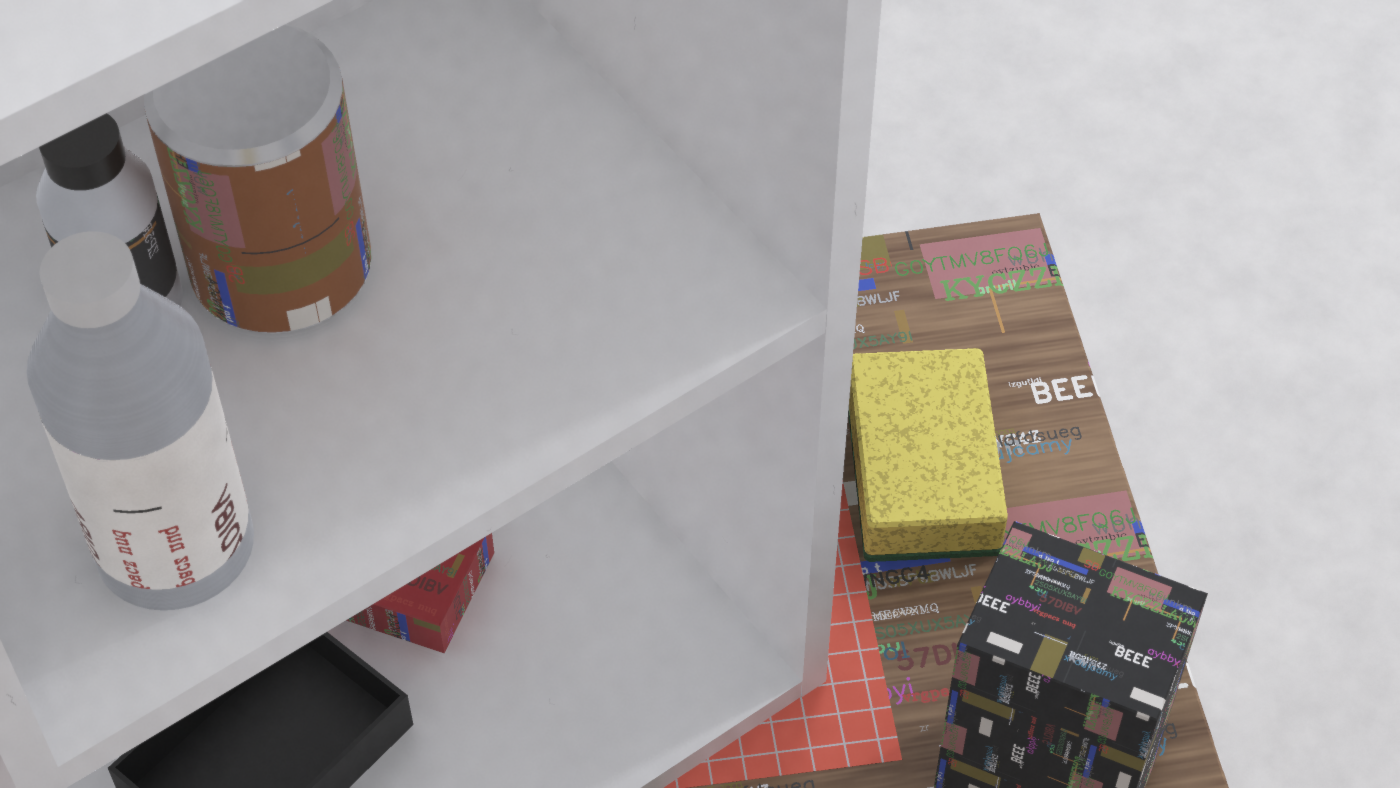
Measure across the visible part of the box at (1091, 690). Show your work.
True size ~ 9.5 cm
Endpoints: (957, 648), (1168, 715)
Apparent size = sqrt((1168 - 957)**2 + (715 - 648)**2) = 221 px
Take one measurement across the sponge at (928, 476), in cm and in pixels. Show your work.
True size ~ 11.7 cm
Endpoints: (915, 351), (938, 558)
Apparent size = sqrt((938 - 915)**2 + (558 - 351)**2) = 208 px
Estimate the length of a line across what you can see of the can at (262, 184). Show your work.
True size ~ 7.2 cm
Endpoints: (171, 209), (355, 160)
Apparent size = sqrt((355 - 171)**2 + (209 - 160)**2) = 190 px
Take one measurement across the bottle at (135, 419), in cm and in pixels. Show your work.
True size ~ 5.9 cm
Endpoints: (52, 449), (217, 390)
Apparent size = sqrt((217 - 52)**2 + (449 - 390)**2) = 175 px
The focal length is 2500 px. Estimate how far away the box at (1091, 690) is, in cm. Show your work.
Depth = focal length * true size / apparent size = 2500 * 9.5 / 221 = 107.5 cm
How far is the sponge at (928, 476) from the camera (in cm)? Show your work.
Depth = focal length * true size / apparent size = 2500 * 11.7 / 208 = 140.6 cm
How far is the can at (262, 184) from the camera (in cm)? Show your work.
Depth = focal length * true size / apparent size = 2500 * 7.2 / 190 = 94.7 cm
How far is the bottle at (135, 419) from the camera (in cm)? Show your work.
Depth = focal length * true size / apparent size = 2500 * 5.9 / 175 = 84.3 cm
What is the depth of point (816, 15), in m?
0.89
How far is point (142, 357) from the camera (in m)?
0.83
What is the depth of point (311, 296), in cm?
98.4
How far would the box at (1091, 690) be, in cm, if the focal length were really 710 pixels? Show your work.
Depth = focal length * true size / apparent size = 710 * 9.5 / 221 = 30.5 cm
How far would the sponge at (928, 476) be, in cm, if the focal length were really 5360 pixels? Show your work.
Depth = focal length * true size / apparent size = 5360 * 11.7 / 208 = 301.5 cm
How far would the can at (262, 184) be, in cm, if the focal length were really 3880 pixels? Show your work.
Depth = focal length * true size / apparent size = 3880 * 7.2 / 190 = 147.0 cm
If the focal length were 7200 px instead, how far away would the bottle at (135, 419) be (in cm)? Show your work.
Depth = focal length * true size / apparent size = 7200 * 5.9 / 175 = 242.7 cm
